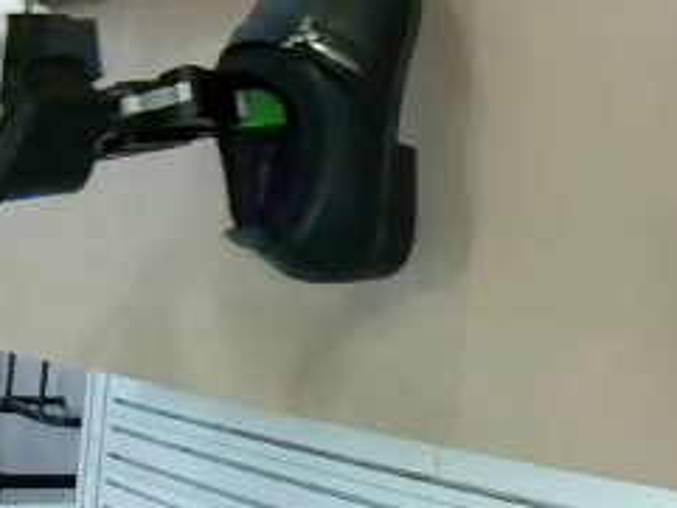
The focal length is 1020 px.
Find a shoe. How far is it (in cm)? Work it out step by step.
Position in the image: (327, 183)
Edge pixels: (220, 62), (408, 66)
Apparent span = √((408 - 220)² + (66 - 62)²) = 188 px
True span ≈ 10.6 cm
Depth = focal length · true span / apparent span = 1020 · 10.6 / 188 = 57.5 cm
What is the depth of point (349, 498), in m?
0.82
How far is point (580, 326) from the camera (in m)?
0.53
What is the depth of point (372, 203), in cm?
55.2
